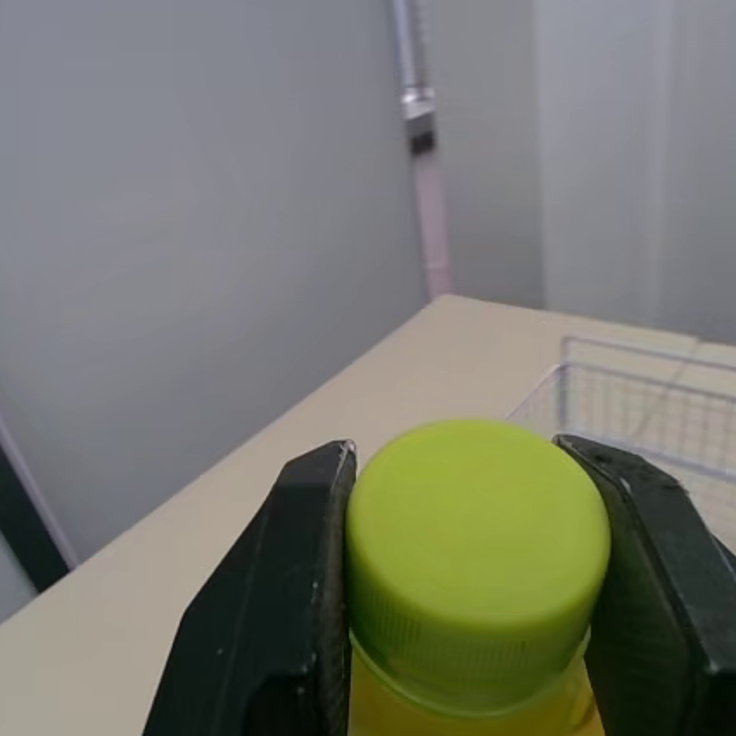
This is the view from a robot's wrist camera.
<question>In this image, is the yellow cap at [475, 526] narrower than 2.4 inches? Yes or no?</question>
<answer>yes</answer>
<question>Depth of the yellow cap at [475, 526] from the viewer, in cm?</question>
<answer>7.6 centimeters</answer>
